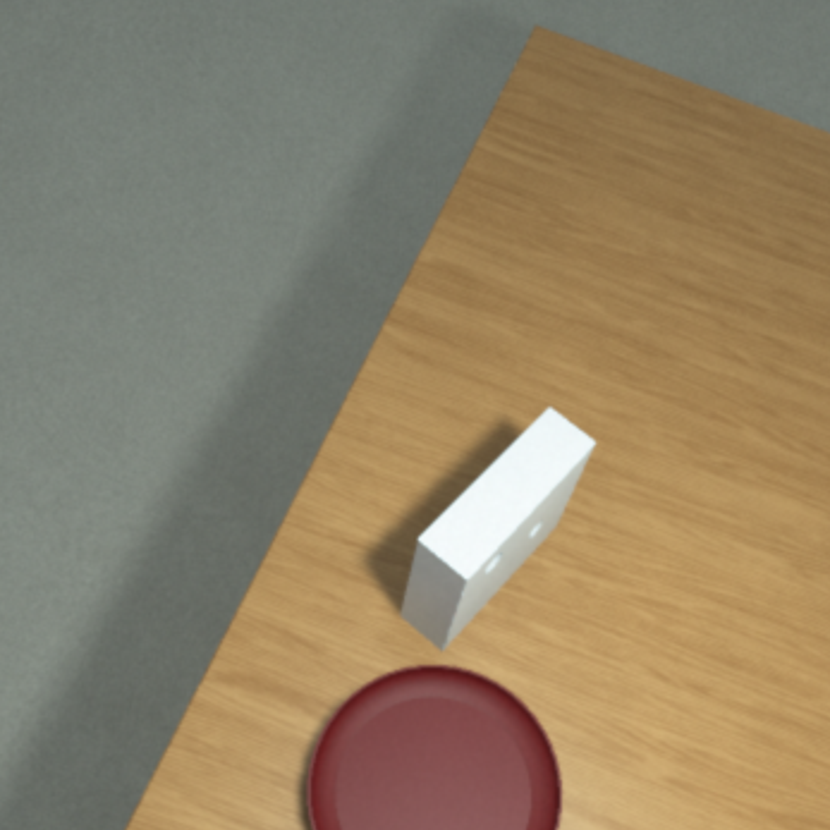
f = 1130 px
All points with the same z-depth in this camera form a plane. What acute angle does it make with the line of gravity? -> 57°
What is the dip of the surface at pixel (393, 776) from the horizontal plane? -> 0°
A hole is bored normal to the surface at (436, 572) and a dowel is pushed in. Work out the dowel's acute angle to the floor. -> 1°
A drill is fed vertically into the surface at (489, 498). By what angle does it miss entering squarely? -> 0°
